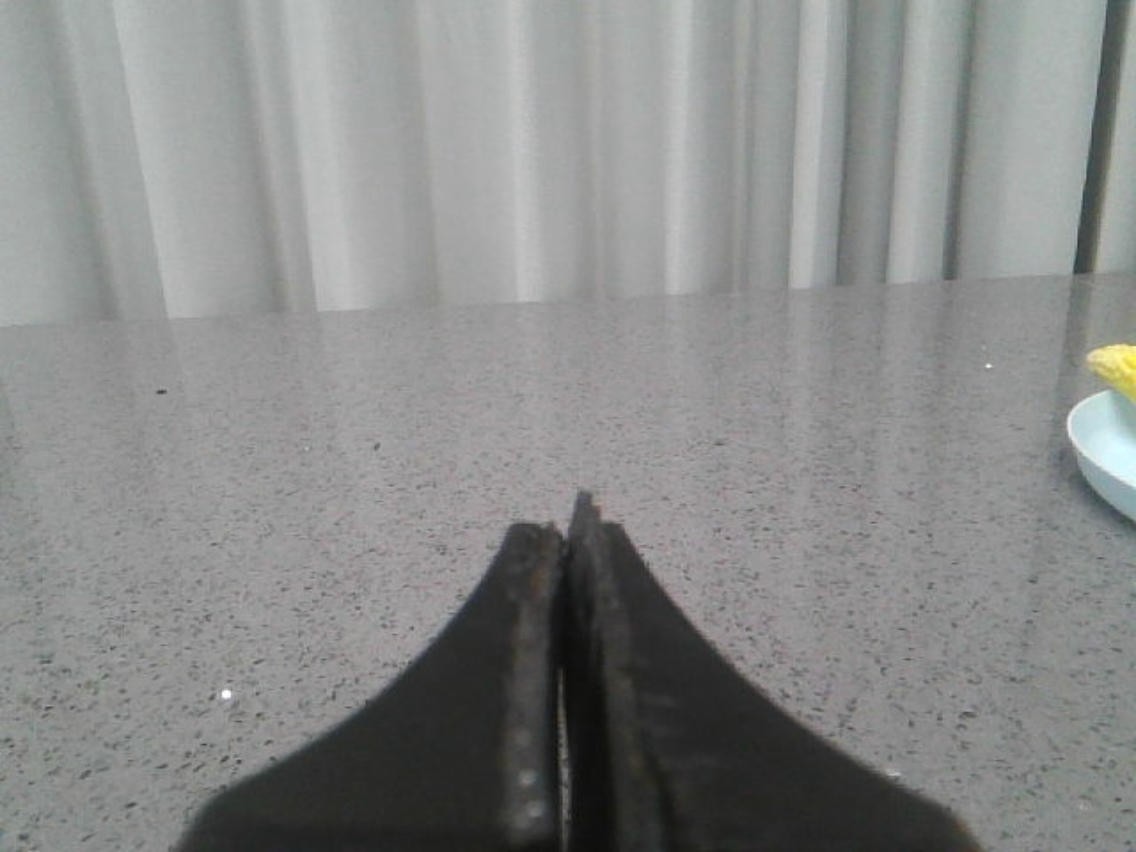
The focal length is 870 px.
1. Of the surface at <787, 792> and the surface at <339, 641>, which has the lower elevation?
It's the surface at <339, 641>.
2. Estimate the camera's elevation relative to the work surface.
It's 17.0 centimeters up.
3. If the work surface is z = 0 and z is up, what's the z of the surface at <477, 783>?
It's 12.5 centimeters up.
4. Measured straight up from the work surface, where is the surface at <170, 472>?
Its height is 0.0 centimeters.
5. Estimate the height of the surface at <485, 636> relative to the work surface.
It's 11.9 centimeters up.
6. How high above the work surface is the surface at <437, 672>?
It's 12.1 centimeters up.
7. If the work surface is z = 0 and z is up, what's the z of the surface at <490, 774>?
Its height is 12.4 centimeters.
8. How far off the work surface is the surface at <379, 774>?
Its height is 12.5 centimeters.
